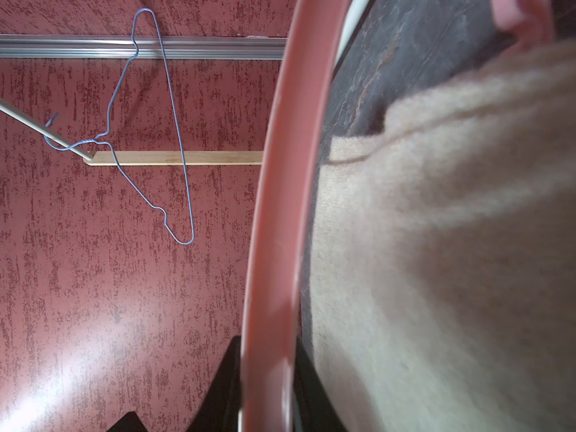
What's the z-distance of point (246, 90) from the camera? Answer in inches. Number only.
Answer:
24
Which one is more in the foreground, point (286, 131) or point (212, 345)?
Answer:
point (286, 131)
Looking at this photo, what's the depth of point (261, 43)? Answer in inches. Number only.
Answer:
23
